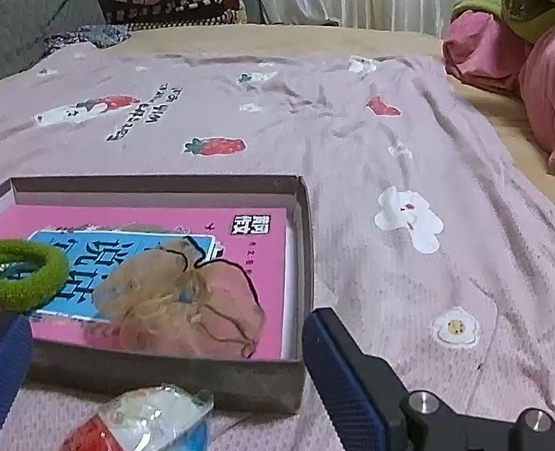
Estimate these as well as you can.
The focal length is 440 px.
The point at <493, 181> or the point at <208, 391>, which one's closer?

The point at <208, 391>

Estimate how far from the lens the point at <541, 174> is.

Approx. 19.2 inches

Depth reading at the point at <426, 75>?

Approx. 31.5 inches

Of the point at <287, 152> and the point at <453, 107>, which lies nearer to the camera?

The point at <287, 152>

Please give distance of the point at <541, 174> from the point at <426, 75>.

Approx. 15.4 inches

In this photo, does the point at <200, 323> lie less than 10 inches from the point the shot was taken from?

Yes

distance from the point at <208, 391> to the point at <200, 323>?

Approx. 1.5 inches

